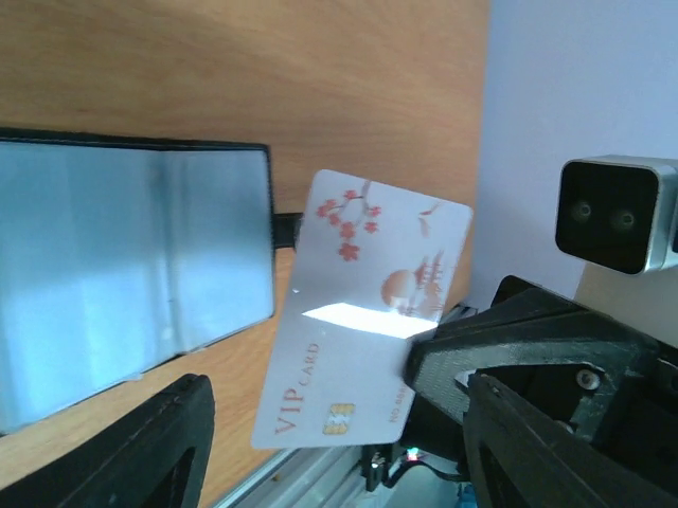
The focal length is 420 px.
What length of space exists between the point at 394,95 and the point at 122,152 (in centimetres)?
27.2

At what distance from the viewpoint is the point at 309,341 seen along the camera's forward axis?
0.122 meters

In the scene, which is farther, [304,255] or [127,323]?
[127,323]

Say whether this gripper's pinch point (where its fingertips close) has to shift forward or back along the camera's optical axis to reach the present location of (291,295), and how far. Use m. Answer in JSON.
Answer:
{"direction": "forward", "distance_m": 0.023}

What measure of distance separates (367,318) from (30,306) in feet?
0.372

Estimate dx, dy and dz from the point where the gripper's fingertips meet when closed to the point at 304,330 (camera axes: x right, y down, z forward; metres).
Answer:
(-0.010, -0.011, 0.026)

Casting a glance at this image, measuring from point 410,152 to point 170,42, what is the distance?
0.913ft

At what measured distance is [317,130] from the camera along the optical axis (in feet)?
0.927

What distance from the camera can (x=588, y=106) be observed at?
0.587 metres

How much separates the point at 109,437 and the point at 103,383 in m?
0.117

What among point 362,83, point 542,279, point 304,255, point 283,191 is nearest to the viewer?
point 304,255

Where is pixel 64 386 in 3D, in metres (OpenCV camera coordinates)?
(-0.100, 0.050, 0.151)

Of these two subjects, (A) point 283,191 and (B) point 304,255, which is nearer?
(B) point 304,255

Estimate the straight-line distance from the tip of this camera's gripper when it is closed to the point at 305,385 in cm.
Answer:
3.2

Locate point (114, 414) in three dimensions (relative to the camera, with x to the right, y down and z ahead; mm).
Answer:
(-97, 72, 180)

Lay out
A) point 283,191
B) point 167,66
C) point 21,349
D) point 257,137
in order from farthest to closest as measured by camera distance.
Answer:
point 283,191, point 257,137, point 167,66, point 21,349

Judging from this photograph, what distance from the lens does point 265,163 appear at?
230 mm

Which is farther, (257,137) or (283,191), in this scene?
(283,191)

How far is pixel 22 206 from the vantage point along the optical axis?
0.440 ft

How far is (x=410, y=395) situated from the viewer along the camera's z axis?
0.142m

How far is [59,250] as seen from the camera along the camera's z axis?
14.5cm

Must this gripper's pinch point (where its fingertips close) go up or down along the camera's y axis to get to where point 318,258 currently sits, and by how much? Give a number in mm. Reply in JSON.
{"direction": "up", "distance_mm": 32}

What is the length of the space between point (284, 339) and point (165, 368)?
0.109 metres

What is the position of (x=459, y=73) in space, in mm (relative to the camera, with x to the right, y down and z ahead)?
(155, -223, 518)

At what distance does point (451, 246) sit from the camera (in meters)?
0.129

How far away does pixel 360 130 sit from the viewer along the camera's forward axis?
13.03 inches
